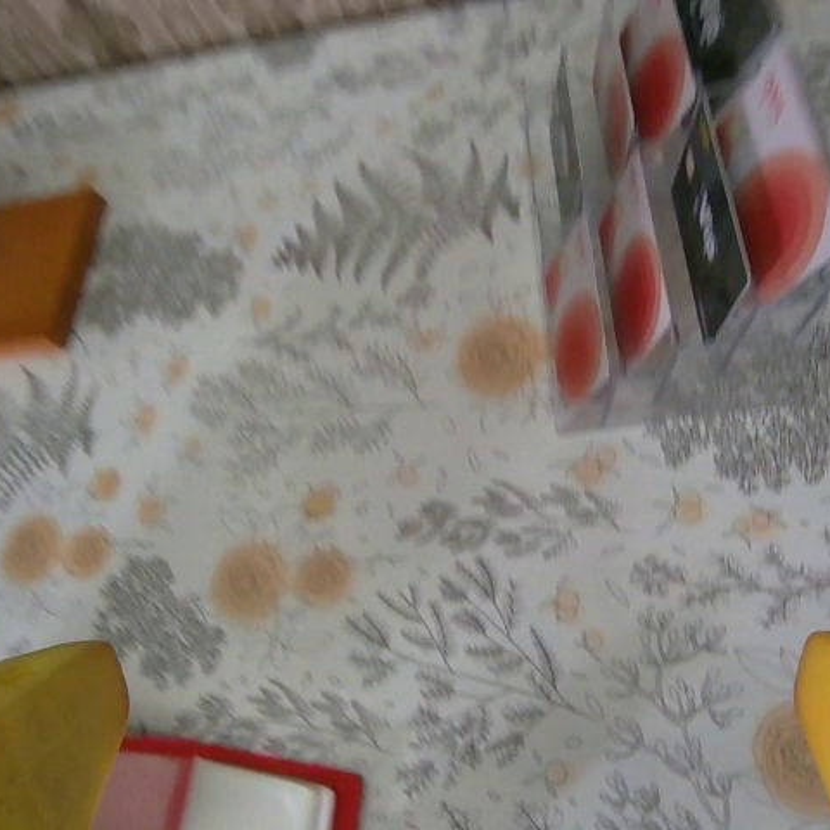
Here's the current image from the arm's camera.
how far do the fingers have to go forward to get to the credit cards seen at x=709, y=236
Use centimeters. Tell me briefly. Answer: About 19 cm, forward only.
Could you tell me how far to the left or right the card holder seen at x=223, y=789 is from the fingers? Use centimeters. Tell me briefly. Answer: Around 11 cm to the left.
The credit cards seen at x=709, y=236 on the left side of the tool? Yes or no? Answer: No.
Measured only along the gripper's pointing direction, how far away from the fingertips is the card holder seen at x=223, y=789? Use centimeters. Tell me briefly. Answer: Around 14 cm to go.
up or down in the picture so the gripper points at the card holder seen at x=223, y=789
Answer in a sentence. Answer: Camera frame says down.
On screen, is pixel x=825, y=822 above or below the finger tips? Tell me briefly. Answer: In the image, pixel x=825, y=822 is below the finger tips.
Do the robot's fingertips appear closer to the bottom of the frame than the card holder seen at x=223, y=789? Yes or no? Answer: No.
